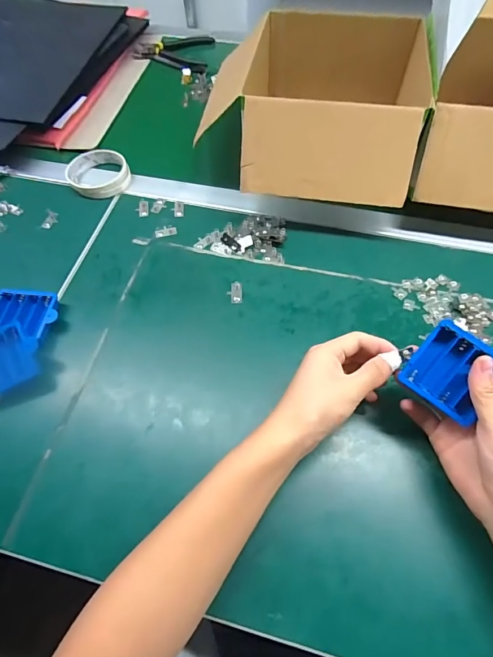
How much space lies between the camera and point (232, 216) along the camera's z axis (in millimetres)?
530

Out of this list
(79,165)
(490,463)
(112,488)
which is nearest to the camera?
(490,463)

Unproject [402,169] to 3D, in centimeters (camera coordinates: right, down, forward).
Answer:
(18.1, -18.4, 44.5)

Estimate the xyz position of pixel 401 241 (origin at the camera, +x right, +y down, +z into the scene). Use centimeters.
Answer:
(20.3, -11.4, 50.2)

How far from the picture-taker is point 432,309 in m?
0.45

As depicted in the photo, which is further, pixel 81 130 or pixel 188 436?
pixel 81 130

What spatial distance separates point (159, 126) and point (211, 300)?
376 millimetres

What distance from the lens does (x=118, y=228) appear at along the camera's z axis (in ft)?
1.72

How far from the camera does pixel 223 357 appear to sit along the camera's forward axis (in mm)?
426

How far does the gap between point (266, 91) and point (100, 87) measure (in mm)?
293

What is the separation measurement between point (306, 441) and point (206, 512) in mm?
95

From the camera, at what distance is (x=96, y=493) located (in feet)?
1.19

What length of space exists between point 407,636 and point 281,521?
0.12 metres

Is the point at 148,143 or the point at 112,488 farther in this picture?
the point at 148,143

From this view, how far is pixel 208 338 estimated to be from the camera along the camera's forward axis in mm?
441

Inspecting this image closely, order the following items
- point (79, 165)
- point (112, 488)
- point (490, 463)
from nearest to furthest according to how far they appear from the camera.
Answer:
1. point (490, 463)
2. point (112, 488)
3. point (79, 165)

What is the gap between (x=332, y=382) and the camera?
321 millimetres

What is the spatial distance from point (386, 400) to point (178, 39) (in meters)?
0.78

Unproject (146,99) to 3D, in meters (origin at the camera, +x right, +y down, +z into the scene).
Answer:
(-0.177, -0.403, 0.675)

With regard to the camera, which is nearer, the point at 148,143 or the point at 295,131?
the point at 295,131

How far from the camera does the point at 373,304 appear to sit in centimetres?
45.4

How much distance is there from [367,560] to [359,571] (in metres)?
0.01

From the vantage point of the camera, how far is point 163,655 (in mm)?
275
